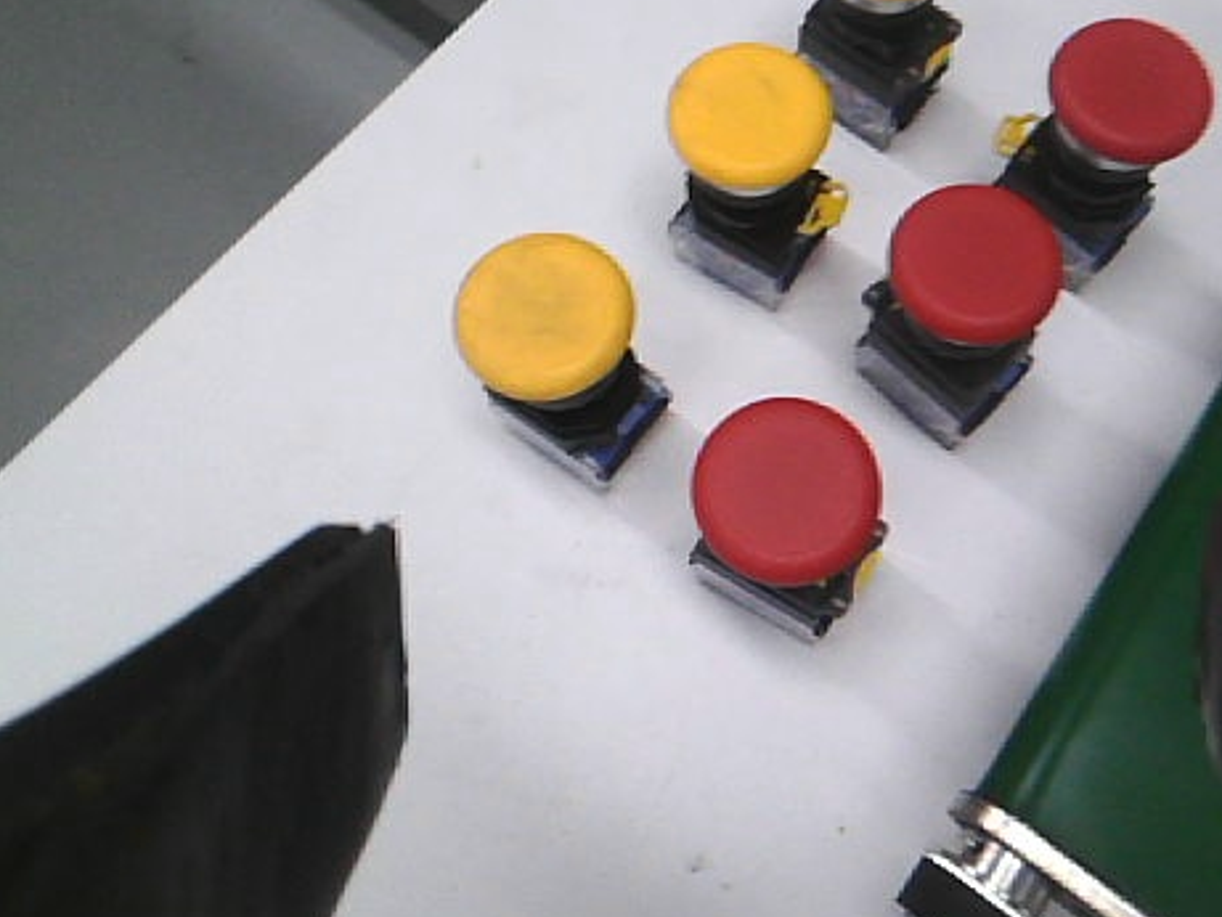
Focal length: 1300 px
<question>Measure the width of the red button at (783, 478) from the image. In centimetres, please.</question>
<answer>4 cm</answer>
